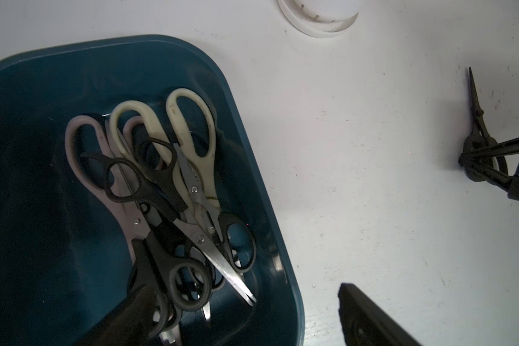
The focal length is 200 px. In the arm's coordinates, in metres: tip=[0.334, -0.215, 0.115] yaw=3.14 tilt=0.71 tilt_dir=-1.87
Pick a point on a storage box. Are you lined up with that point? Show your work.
Storage box: pixel (24, 187)
Going straight down, the gripper lands at: (226, 262)
Error right in the picture ≈ -0.144 m
Error up in the picture ≈ 0.053 m
Picture right, in the arm's axes = (cos(yaw), sin(yaw)) = (cos(3.14), sin(3.14)) = (-1.000, 0.002)
Picture up, in the arm's axes = (-sin(yaw), cos(yaw)) = (-0.002, -1.000)
Move = error right × picture right + error up × picture up = -0.144 × (-1.000, 0.002) + 0.053 × (-0.002, -1.000) = (0.144, -0.053) m
New position = tip + move = (0.334, -0.215) + (0.144, -0.053) = (0.478, -0.268) m
Distance to move = √(0.144² + (-0.053)²) = 0.153 m
Lined up (within 0.02 m)? 0.153 ≥ 0.02, so no
